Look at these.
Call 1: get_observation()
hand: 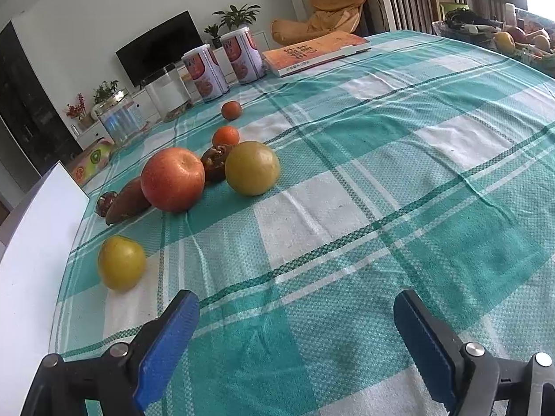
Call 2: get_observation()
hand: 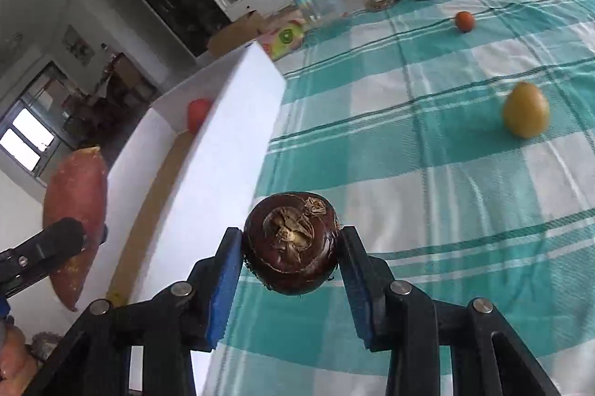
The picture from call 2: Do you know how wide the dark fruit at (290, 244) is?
Width-wise, the dark fruit at (290, 244) comes in at 37 mm.
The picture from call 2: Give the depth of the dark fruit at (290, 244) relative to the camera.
The dark fruit at (290, 244) appears at a camera distance of 104 mm.
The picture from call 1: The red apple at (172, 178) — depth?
The photo places the red apple at (172, 178) at a depth of 229 mm.
